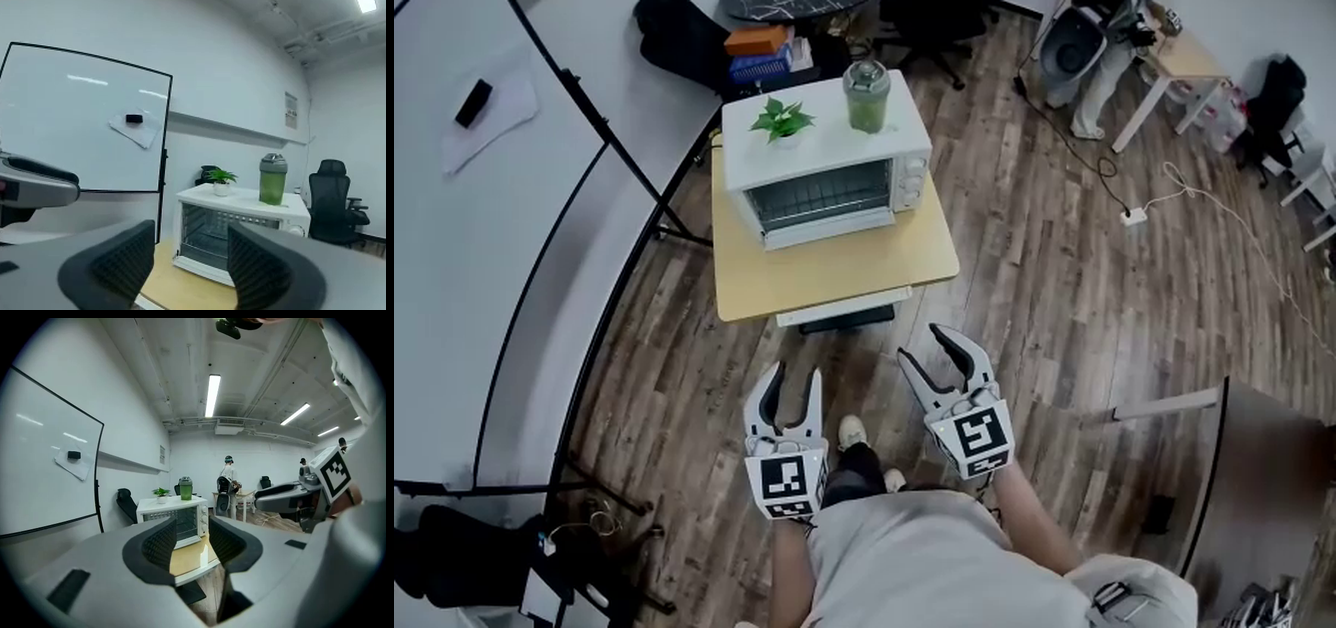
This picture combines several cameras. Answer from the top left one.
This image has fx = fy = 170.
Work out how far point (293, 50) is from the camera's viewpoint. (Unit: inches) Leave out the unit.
92.8
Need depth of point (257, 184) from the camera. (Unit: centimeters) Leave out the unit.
227.1
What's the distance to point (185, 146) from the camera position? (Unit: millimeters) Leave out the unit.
1652
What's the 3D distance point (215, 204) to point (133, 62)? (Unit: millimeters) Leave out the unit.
1261
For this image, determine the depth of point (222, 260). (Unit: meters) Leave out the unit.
0.502
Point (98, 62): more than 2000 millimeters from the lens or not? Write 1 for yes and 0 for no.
0
